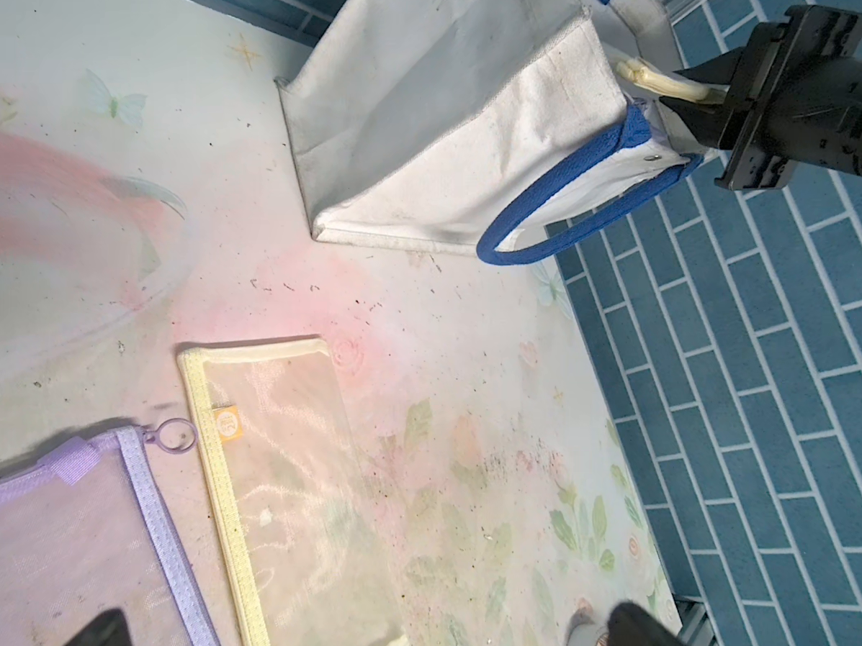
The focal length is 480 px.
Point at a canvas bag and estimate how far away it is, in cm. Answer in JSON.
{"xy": [468, 125], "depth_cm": 33.0}
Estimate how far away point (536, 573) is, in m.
0.48
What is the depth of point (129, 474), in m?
0.27
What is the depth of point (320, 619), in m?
0.32
